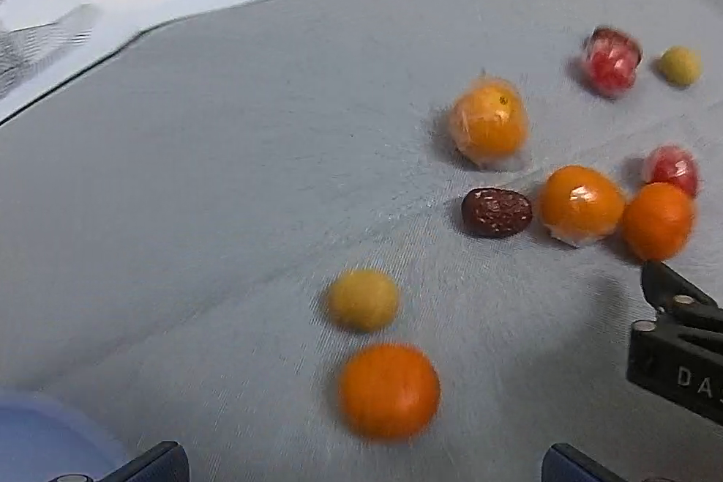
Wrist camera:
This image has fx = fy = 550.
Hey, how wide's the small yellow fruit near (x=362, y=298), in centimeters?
3.0 centimeters
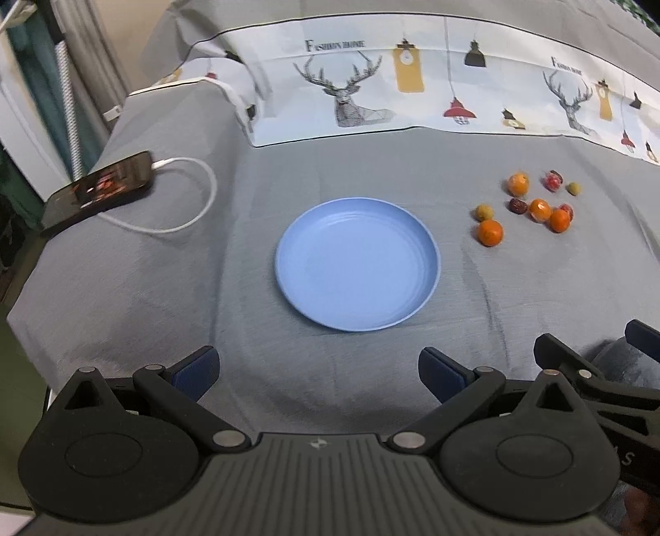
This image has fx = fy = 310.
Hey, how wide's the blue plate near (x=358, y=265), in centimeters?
20.0 centimeters
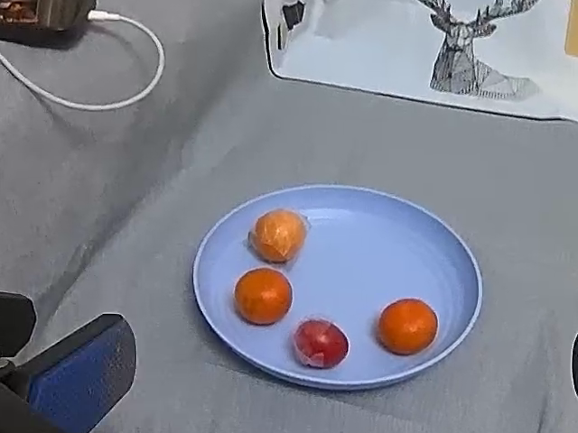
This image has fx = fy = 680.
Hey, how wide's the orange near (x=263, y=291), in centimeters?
3.8 centimeters
